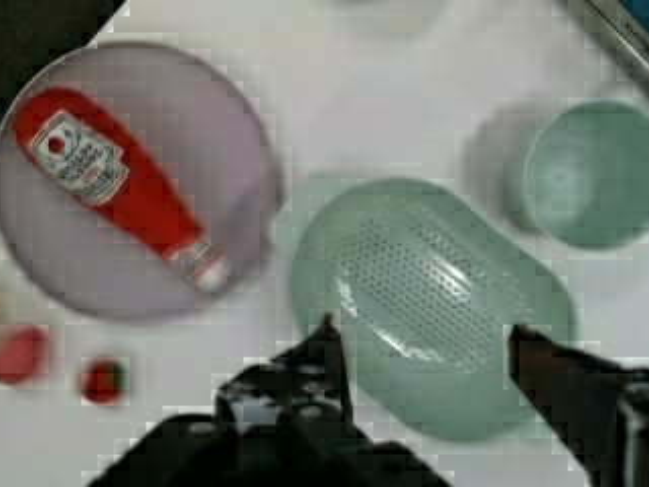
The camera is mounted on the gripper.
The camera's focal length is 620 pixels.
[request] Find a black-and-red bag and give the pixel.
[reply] This photo doesn't show any black-and-red bag.
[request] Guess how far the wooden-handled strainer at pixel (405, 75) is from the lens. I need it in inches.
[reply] I don't see any wooden-handled strainer in this image.
[request] Give the pixel coordinates of a strainer.
[reply] (433, 295)
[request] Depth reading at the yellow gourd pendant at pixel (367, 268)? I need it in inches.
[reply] No yellow gourd pendant in view, so I can't say.
